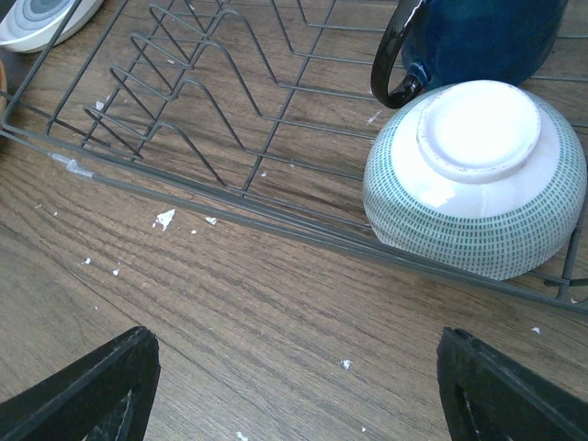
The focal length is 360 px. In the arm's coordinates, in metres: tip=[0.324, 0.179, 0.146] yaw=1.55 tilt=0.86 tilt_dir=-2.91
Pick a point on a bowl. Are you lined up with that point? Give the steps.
Bowl: at (474, 179)
Going straight down, the gripper lands at: (359, 359)
Offset right in the image ≈ 0.063 m
Offset up in the image ≈ 0.070 m
Image right, in the arm's axes = (cos(yaw), sin(yaw)) = (cos(1.55), sin(1.55)) = (0.021, 1.000)
Image up, in the arm's axes = (-sin(yaw), cos(yaw)) = (-1.000, 0.021)
Move = offset right * image right + offset up * image up = 0.063 * (0.021, 1.000) + 0.070 * (-1.000, 0.021) = (-0.069, 0.064) m
Target = tip + move = (0.324, 0.179) + (-0.069, 0.064) = (0.255, 0.243) m
Length of the move = sqrt((-0.069)^2 + 0.064^2) = 0.094 m
Lined up (within 0.02 m)? 0.094 >= 0.02, so no
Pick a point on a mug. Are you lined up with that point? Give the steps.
Mug: at (454, 41)
Going straight down, the gripper lands at: (359, 359)
Offset right in the image ≈ 0.068 m
Offset up in the image ≈ 0.155 m
Image right, in the arm's axes = (cos(yaw), sin(yaw)) = (cos(1.55), sin(1.55)) = (0.021, 1.000)
Image up, in the arm's axes = (-sin(yaw), cos(yaw)) = (-1.000, 0.021)
Move = offset right * image right + offset up * image up = 0.068 * (0.021, 1.000) + 0.155 * (-1.000, 0.021) = (-0.154, 0.071) m
Target = tip + move = (0.324, 0.179) + (-0.154, 0.071) = (0.170, 0.250) m
Length of the move = sqrt((-0.154)^2 + 0.071^2) = 0.170 m
Lined up (within 0.02 m)? 0.170 >= 0.02, so no
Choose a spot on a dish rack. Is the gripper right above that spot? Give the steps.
Dish rack: at (235, 112)
Going straight down, the gripper lands at: (359, 359)
Offset right in the image ≈ -0.092 m
Offset up in the image ≈ 0.195 m
Image right, in the arm's axes = (cos(yaw), sin(yaw)) = (cos(1.55), sin(1.55)) = (0.021, 1.000)
Image up, in the arm's axes = (-sin(yaw), cos(yaw)) = (-1.000, 0.021)
Move = offset right * image right + offset up * image up = -0.092 * (0.021, 1.000) + 0.195 * (-1.000, 0.021) = (-0.197, -0.088) m
Target = tip + move = (0.324, 0.179) + (-0.197, -0.088) = (0.127, 0.091) m
Length of the move = sqrt((-0.197)^2 + (-0.088)^2) = 0.216 m
Lined up (within 0.02 m)? 0.216 >= 0.02, so no
